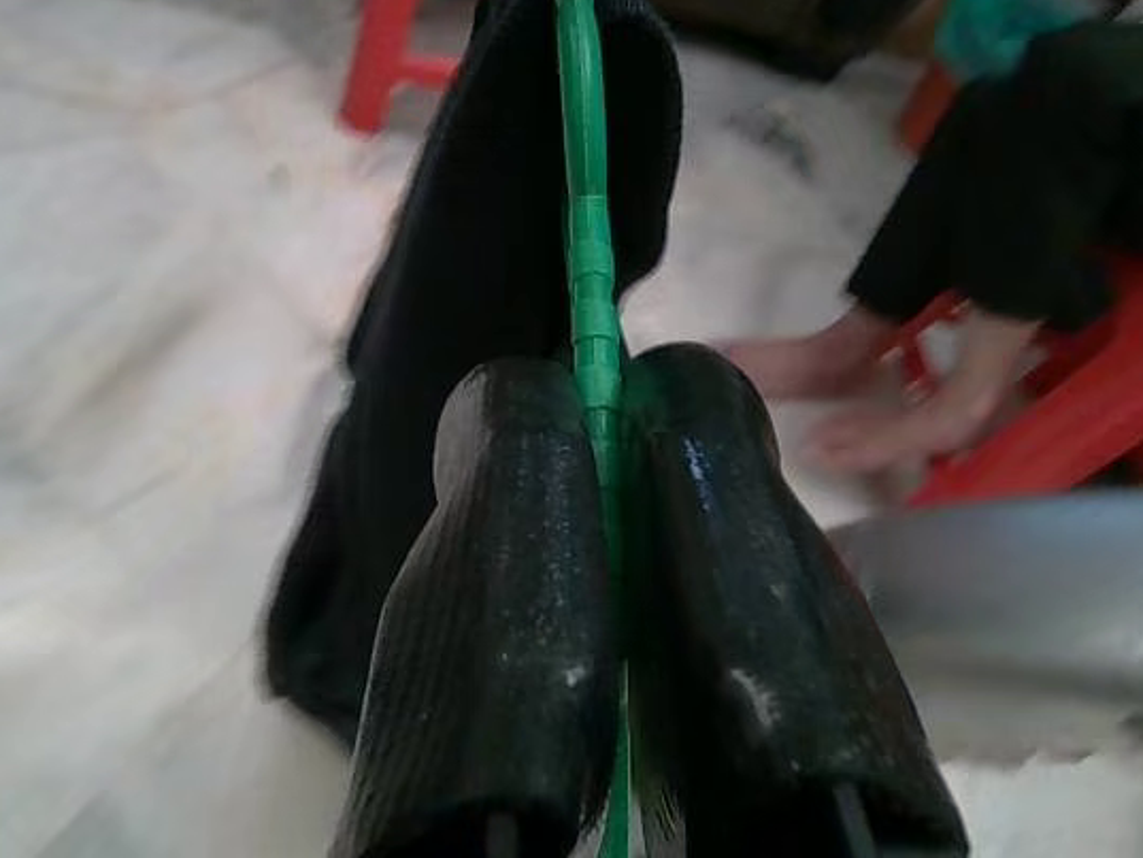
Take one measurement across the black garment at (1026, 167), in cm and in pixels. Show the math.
True span ≈ 26.7 cm
Opposite edges: (1026, 54), (1026, 318)
Span in pixels = 318 - 54 = 264 px
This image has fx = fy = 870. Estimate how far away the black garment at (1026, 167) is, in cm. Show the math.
Depth = focal length × true span / span in pixels = 870 × 26.7 / 264 = 88.0 cm
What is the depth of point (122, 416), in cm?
89.0
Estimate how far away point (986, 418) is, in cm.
104.4
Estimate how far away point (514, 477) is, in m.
0.069
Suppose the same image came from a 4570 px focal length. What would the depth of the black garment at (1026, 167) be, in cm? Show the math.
Depth = focal length × true span / span in pixels = 4570 × 26.7 / 264 = 462.2 cm
